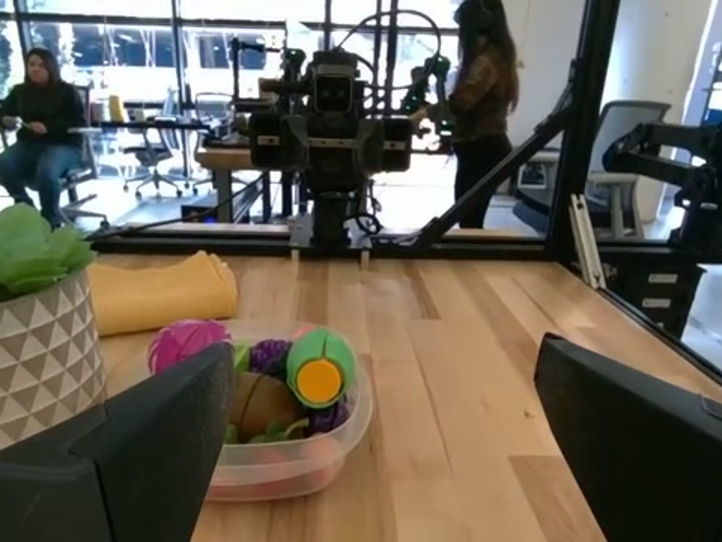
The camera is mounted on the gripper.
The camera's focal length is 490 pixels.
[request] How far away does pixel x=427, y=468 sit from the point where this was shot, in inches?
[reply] About 13.4 in.
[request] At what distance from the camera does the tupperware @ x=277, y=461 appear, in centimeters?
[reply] Roughly 28.1 cm.
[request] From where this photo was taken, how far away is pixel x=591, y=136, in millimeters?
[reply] Close to 725 mm.
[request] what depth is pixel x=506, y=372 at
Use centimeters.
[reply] Looks like 46.5 cm.
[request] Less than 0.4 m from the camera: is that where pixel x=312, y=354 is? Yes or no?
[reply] yes
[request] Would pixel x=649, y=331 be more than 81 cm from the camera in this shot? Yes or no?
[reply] no
